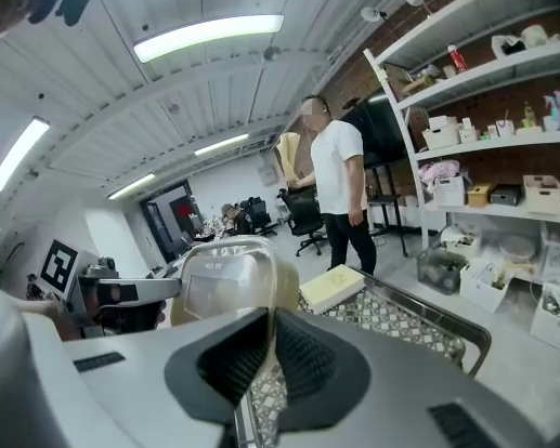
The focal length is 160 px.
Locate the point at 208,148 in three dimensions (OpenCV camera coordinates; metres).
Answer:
(-1.418, -1.522, 2.948)

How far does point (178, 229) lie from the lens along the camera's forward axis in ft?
14.876

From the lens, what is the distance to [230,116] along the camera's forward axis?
9.025 ft

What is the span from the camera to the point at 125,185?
2.704 metres

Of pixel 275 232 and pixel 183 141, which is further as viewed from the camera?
pixel 275 232

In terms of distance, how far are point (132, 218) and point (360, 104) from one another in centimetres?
551.5

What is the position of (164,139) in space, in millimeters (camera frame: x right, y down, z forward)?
(-2101, -1582, 2411)

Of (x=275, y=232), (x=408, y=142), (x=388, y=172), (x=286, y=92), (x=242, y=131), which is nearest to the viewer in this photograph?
(x=408, y=142)

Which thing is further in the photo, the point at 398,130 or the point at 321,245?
the point at 321,245

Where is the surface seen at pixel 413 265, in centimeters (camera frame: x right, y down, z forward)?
(131.5, 39.9, 133.7)

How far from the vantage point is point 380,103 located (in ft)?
3.980

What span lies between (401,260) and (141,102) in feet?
10.853

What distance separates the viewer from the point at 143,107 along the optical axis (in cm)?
147.7

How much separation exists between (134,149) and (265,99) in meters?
2.580

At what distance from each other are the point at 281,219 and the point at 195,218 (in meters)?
2.606

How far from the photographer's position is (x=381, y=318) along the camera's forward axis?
406 millimetres

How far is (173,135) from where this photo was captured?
248.5cm

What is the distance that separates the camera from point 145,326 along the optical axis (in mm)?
163

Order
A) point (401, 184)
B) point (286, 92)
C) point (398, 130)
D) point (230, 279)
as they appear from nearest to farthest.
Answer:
point (230, 279) < point (398, 130) < point (401, 184) < point (286, 92)

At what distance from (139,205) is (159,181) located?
1.252 metres

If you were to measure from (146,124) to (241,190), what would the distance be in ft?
9.967

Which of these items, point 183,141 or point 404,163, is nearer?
point 404,163

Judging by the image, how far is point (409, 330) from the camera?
1.063 feet
